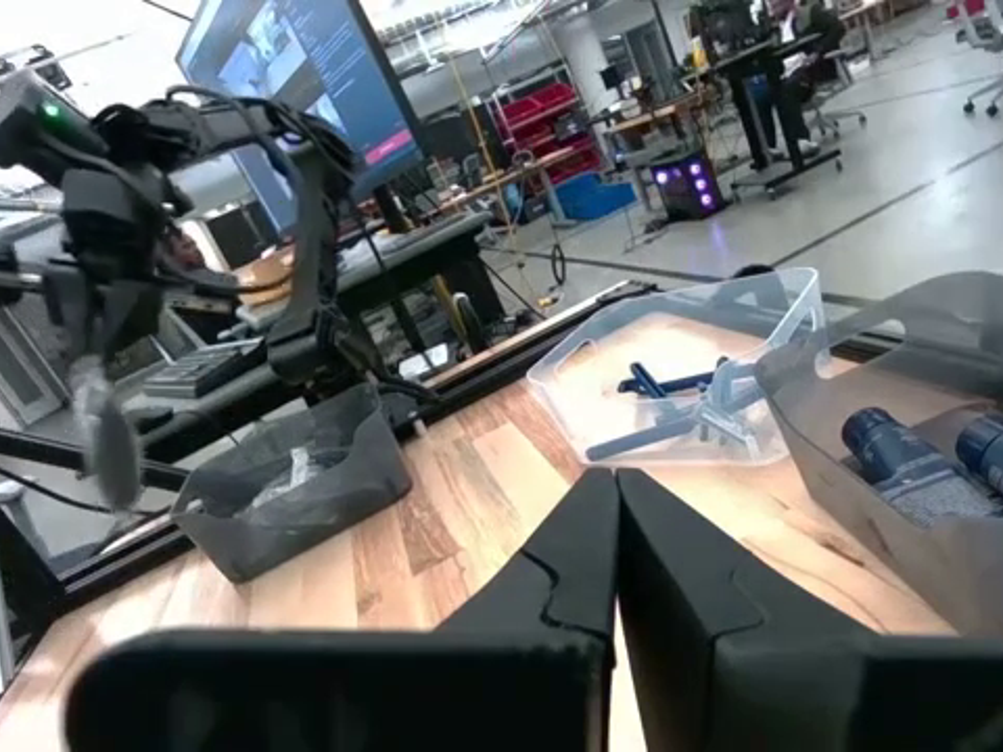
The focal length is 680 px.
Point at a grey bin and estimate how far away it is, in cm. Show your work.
Pixel: (347, 481)
Opposite edges: (191, 537), (391, 433)
Apparent span = sqrt((391 - 191)**2 + (537 - 433)**2) = 225 px
Physical span ~ 18.1 cm
Distance from the camera = focal length * physical span / apparent span = 680 * 18.1 / 225 = 54.7 cm
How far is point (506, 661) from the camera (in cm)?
3.5
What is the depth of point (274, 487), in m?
0.65
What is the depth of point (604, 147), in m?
3.78
